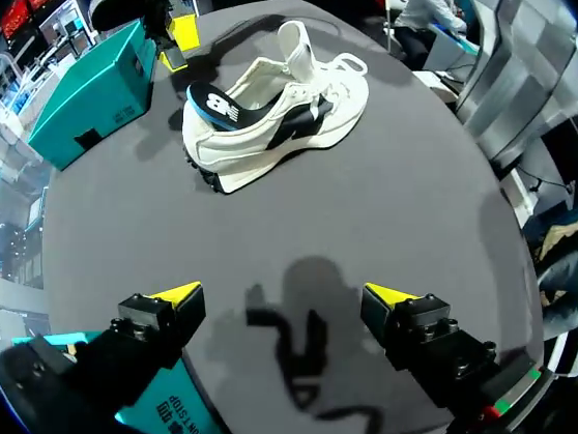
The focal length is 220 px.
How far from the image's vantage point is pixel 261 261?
25.2cm

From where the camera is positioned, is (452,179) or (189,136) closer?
(189,136)

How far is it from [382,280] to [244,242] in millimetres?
173

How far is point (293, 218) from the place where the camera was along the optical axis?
26.9cm

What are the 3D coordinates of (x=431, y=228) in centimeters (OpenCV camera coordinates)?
(19.8, 1.8, 25.9)

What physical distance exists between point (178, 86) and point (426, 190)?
51.4 centimetres

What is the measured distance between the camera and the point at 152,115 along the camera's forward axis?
34.1 centimetres

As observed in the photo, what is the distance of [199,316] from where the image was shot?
0.10m

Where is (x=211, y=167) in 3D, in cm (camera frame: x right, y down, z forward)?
(-8.9, -5.6, 23.7)

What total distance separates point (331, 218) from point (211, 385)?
26.5 centimetres

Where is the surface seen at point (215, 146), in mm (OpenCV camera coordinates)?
(-76, -72, 211)

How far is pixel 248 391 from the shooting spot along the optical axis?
19.8 centimetres

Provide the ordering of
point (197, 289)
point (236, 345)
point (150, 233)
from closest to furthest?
point (197, 289)
point (236, 345)
point (150, 233)

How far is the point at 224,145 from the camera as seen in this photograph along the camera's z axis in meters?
0.21

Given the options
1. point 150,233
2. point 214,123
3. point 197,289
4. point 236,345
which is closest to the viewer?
point 197,289

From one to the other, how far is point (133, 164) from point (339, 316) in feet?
1.29

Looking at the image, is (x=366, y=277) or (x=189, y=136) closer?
(x=189, y=136)

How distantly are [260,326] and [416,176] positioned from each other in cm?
29.7

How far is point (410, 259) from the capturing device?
247mm

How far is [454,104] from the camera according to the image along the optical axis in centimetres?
64.9

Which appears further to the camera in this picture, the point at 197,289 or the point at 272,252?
the point at 272,252

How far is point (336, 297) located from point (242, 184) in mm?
181

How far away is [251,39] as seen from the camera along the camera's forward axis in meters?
0.43
